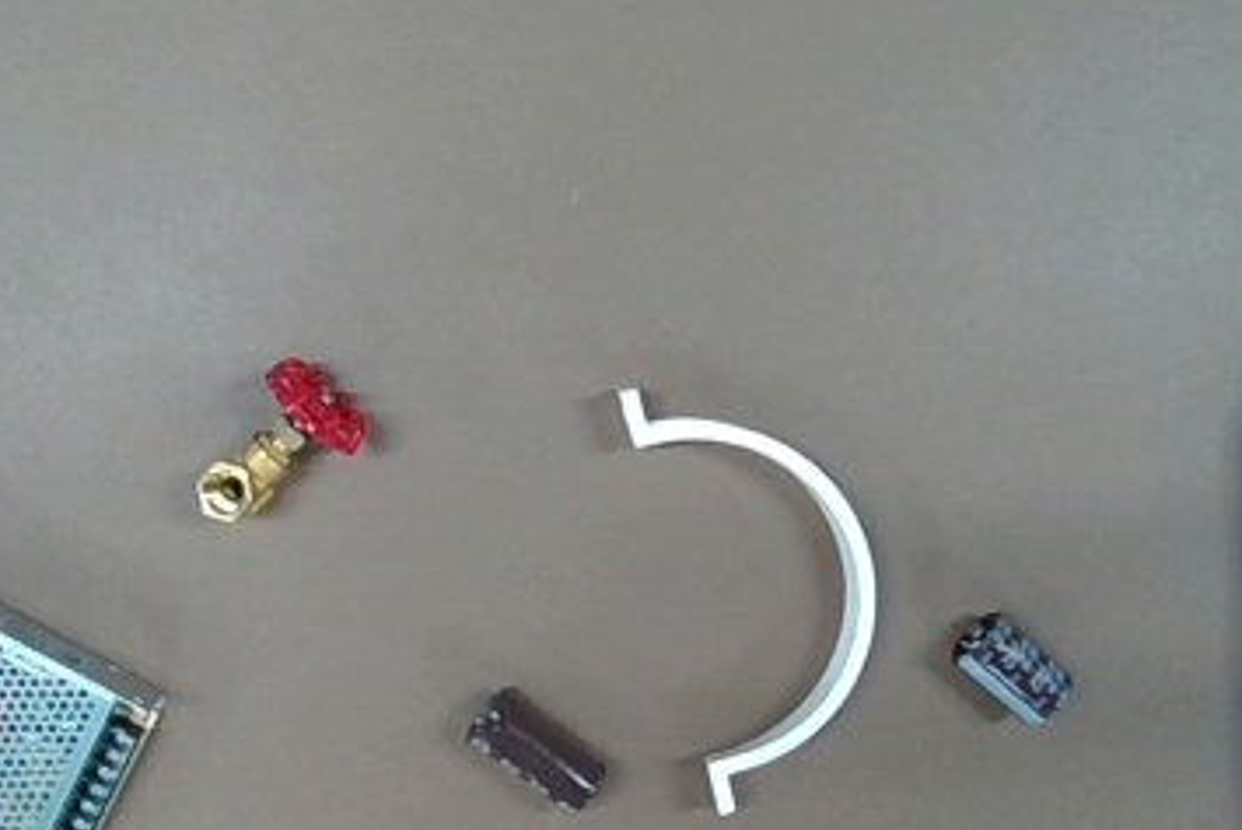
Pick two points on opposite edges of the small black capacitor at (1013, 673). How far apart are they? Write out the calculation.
True span: about 5.7 cm
Edge pixels: (960, 624), (1055, 712)
Apparent span = sqrt((1055 - 960)^2 + (712 - 624)^2) = 129 px
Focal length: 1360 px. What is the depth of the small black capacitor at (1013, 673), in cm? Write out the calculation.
Depth = focal length * true span / apparent span = 1360 * 5.7 / 129 = 60.1 cm
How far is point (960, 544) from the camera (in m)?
0.62
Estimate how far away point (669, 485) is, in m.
0.62
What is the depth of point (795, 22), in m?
0.59
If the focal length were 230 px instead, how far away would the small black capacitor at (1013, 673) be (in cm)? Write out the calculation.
Depth = focal length * true span / apparent span = 230 * 5.7 / 129 = 10.2 cm
